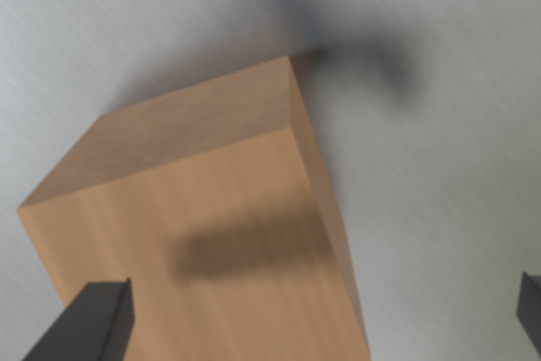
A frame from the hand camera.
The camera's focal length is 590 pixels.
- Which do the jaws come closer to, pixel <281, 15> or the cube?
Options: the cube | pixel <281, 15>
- the cube
